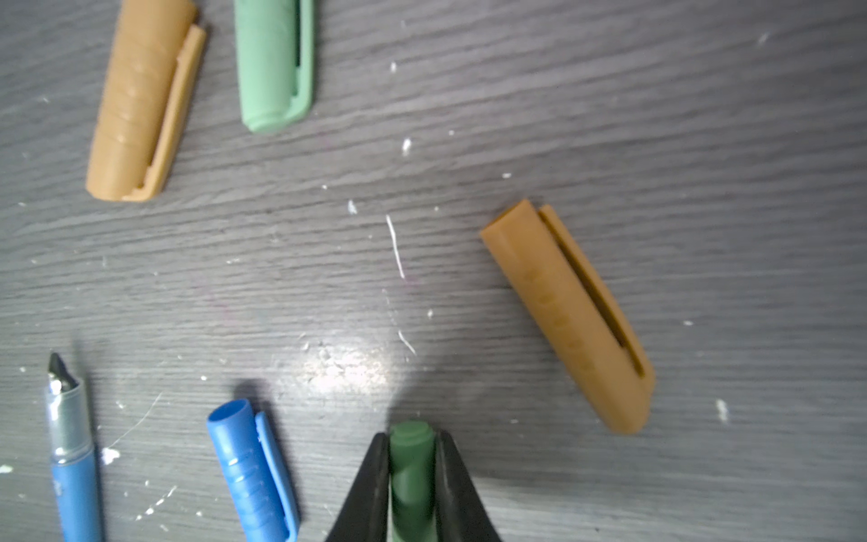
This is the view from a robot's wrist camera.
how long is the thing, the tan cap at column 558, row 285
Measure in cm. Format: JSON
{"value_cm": 5.7}
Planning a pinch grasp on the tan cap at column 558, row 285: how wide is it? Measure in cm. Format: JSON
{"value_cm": 1.8}
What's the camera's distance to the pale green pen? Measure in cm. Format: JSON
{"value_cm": 7.0}
